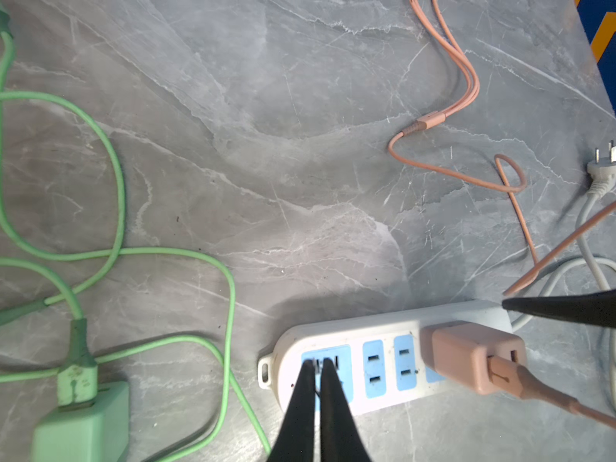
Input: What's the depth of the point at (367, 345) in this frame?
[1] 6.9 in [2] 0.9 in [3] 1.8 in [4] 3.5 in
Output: 1
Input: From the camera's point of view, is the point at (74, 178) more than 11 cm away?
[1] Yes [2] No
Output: 1
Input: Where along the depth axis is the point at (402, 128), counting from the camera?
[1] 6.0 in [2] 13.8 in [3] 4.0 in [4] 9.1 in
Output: 4
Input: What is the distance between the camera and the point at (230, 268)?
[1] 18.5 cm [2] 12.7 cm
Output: 1
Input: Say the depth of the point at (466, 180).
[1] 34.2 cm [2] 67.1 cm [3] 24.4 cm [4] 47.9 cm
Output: 3
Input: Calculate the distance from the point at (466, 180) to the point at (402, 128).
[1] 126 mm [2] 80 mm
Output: 2
